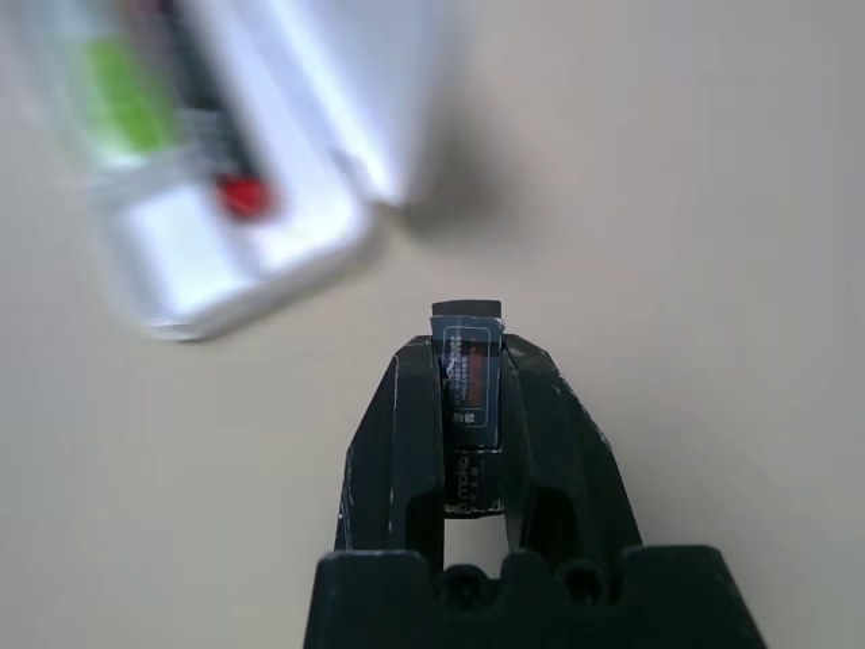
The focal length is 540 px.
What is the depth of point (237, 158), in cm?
18.8
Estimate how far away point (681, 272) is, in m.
0.195
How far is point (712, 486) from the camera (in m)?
0.175
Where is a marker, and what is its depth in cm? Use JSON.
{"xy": [206, 115], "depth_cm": 19.1}
